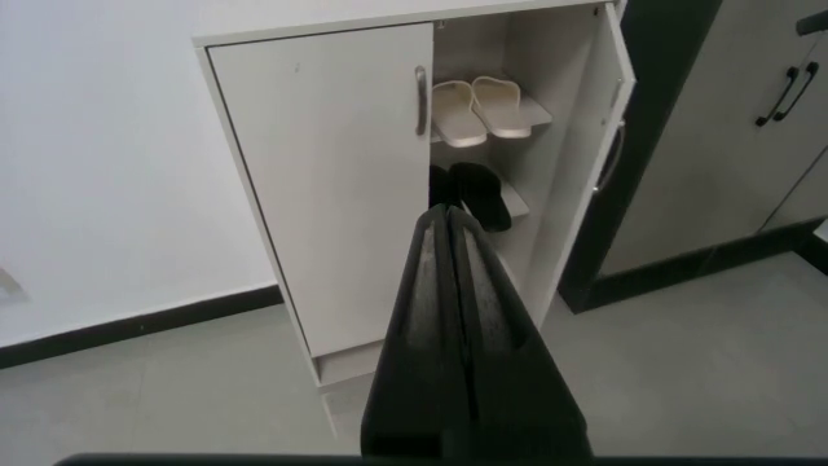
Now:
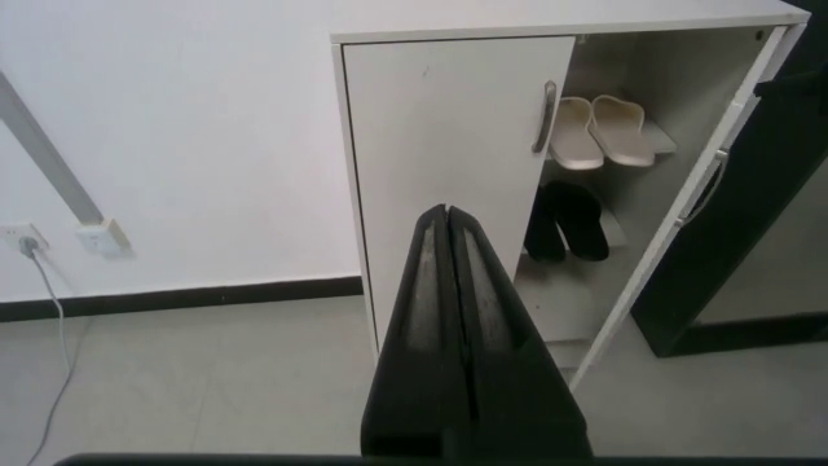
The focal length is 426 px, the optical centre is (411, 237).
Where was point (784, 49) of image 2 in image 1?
[618, 23]
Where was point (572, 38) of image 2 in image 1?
[430, 24]
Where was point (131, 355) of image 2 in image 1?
[40, 406]
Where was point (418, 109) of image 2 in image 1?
[297, 105]
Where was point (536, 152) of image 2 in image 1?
[420, 134]
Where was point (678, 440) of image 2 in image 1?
[599, 384]
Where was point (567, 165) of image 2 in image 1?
[454, 144]
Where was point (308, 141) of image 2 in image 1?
[204, 152]
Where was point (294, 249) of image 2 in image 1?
[210, 264]
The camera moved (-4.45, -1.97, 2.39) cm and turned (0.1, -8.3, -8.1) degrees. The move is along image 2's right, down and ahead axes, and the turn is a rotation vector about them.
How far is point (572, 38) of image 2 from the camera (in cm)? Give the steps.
Match in image 1: (430, 24)
Lens distortion: small
Without the rotation = (430, 24) rotated by (-0.1, 8.3, 8.1) degrees = (523, 29)
Shift in x = 523 - 572 = -49 px
Pixels from centre = 523 - 411 = 112 px
Depth = (focal length × move right - pixels from centre × move ahead) / shift = (426 × (-4.45) - 112 × 2.39) / (-49) = (-1895.7 - 267.68) / (-49) = -2163.38 / (-49) = 44.2 cm
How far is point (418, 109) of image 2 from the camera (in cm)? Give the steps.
Match in image 1: (297, 105)
Lens distortion: small
Without the rotation = (297, 105) rotated by (-0.1, 8.3, 8.1) degrees = (380, 99)
Shift in x = 380 - 418 = -38 px
Pixels from centre = 380 - 411 = -31 px
Depth = (focal length × move right - pixels from centre × move ahead) / shift = (426 × (-4.45) - (-31) × 2.39) / (-38) = (-1895.7 - (-74.09)) / (-38) = -1821.61 / (-38) = 47.9 cm
